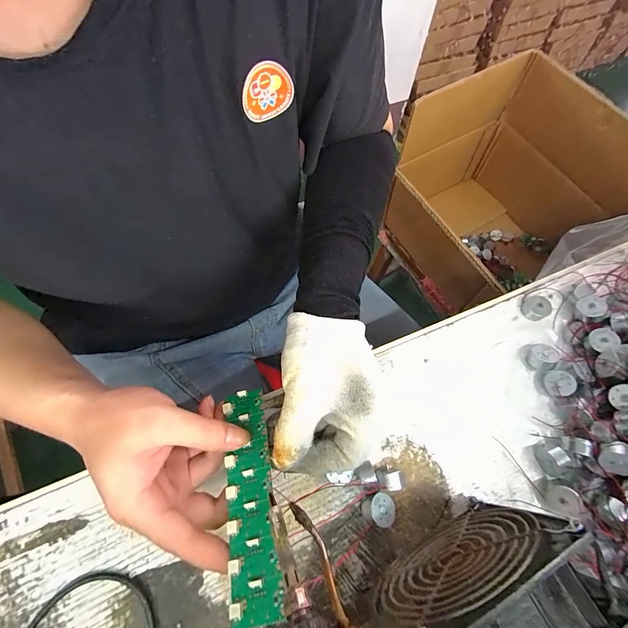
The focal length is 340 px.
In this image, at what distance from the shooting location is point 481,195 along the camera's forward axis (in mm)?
782

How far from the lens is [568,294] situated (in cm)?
34.7

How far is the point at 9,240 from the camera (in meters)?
0.246

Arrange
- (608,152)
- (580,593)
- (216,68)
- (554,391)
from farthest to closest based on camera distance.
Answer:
(608,152), (554,391), (216,68), (580,593)

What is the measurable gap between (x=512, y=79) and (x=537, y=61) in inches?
1.80

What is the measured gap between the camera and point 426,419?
30.5cm

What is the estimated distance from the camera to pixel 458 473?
28.9cm

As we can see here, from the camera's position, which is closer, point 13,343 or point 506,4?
point 13,343

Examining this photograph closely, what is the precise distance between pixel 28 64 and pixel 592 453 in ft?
1.488

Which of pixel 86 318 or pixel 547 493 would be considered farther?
pixel 86 318

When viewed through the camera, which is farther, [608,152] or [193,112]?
[608,152]

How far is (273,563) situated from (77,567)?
169 millimetres

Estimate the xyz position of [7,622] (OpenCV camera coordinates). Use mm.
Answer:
(-216, 217, 236)

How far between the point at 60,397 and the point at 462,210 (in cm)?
80.4

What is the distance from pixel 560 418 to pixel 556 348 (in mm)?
66

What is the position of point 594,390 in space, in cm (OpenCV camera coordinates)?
(24.9, 6.8, 29.8)

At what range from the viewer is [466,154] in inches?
29.24

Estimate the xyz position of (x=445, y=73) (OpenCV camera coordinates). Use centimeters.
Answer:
(47.4, -86.6, 121.0)

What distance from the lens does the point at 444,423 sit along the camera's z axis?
0.305 meters

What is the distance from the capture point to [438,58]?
3.795ft

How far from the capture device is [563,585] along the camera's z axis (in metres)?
0.169

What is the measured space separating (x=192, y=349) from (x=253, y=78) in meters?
0.297

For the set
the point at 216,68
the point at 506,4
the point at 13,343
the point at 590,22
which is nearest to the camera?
the point at 216,68
